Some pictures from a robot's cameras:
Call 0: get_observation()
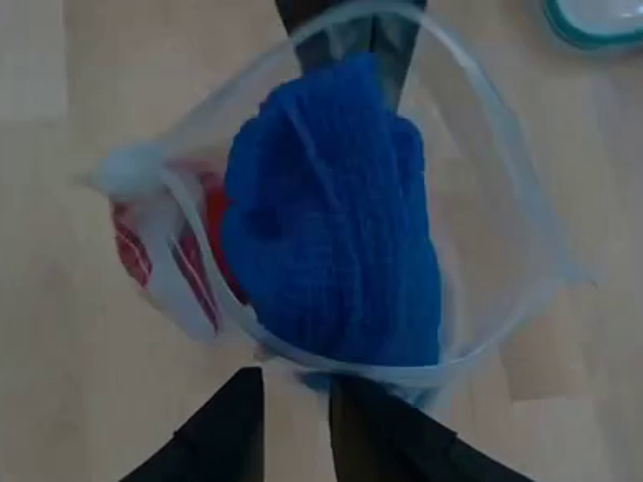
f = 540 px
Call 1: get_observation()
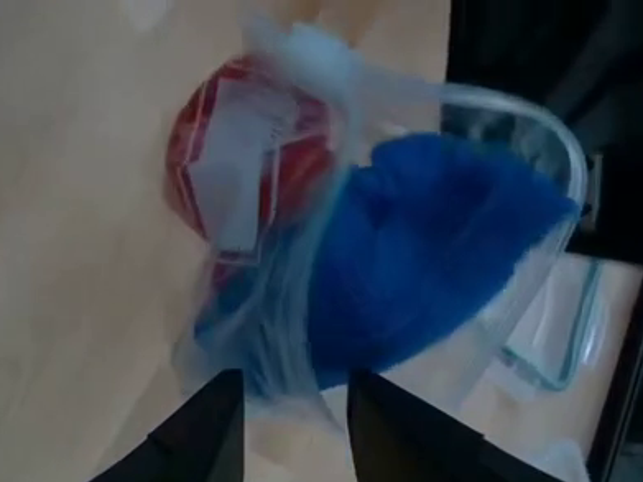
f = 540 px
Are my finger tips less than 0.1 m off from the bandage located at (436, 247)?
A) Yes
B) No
A
